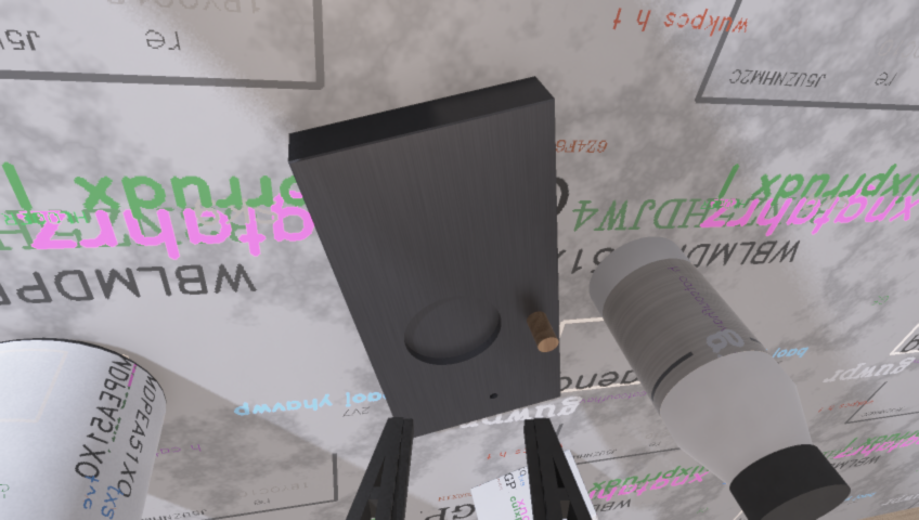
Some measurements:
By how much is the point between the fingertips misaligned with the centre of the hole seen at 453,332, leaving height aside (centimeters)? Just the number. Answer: 4.8
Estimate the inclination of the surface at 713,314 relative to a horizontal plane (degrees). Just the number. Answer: 90
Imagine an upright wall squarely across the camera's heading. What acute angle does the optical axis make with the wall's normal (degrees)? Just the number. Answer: 48
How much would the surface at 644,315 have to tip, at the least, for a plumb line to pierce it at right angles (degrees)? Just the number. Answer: 90
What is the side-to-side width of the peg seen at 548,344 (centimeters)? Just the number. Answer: 0.8
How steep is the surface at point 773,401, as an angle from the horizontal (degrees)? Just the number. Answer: 67
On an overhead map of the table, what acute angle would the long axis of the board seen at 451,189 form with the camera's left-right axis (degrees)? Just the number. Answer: 82
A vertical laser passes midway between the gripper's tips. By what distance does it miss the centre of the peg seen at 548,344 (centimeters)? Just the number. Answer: 6.5
